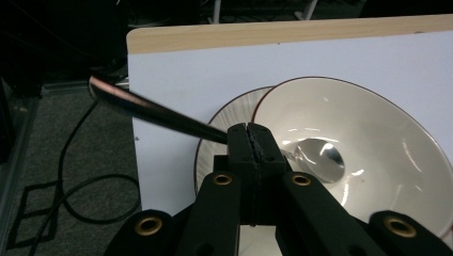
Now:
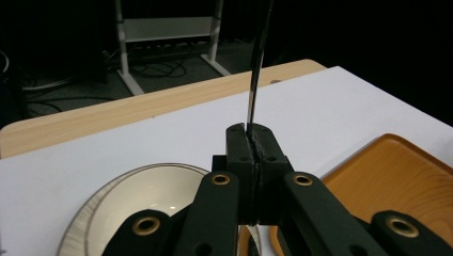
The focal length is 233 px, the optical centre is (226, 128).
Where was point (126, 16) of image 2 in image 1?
out of view
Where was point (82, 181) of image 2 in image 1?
[207, 92]
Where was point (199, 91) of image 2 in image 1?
[324, 29]
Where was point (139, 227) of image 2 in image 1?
on the gripper
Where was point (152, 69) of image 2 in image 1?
[241, 22]
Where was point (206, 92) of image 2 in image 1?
[332, 31]
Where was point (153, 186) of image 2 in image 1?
[311, 101]
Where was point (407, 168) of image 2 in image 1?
out of view
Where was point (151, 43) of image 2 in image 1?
out of view
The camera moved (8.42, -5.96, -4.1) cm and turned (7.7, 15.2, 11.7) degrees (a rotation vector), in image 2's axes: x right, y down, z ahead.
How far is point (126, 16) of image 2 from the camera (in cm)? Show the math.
Same point in image 1: out of view, so can't triangulate
Estimated depth ≈ 150.7 cm
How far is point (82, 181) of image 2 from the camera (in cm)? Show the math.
Same point in image 1: (207, 92)
Lens distortion: small
Without the rotation = (207, 92) rotated by (-7.7, -15.2, -11.7) degrees = (139, 134)
Shift in x = 139 - 82 = 57 px
Pixels from centre = 139 - 226 = -87 px
Depth = (focal length * move right - pixels from centre * move ahead) / shift = (233 * 8.42 - (-87) * (-4.1)) / 57 = (1961.86 - 356.7) / 57 = 1605.16 / 57 = 28.2 cm
